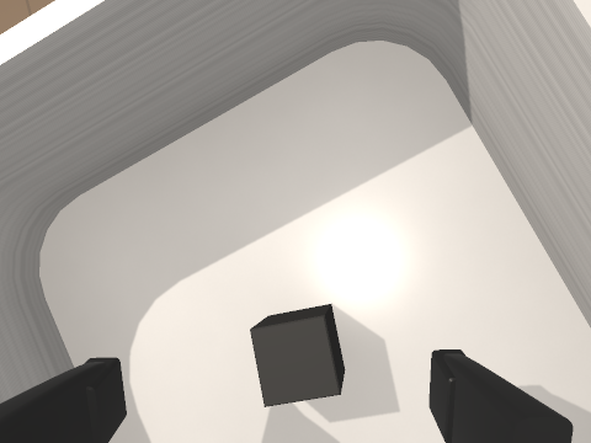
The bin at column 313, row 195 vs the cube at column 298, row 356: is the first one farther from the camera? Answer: yes
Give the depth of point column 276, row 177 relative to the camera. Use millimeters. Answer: approximately 166 millimetres
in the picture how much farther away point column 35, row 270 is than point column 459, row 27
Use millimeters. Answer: approximately 59 millimetres
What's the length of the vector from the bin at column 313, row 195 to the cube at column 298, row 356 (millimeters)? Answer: approximately 65 millimetres
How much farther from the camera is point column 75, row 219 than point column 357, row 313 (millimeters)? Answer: approximately 26 millimetres
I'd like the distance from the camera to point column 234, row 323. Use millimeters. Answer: approximately 166 millimetres
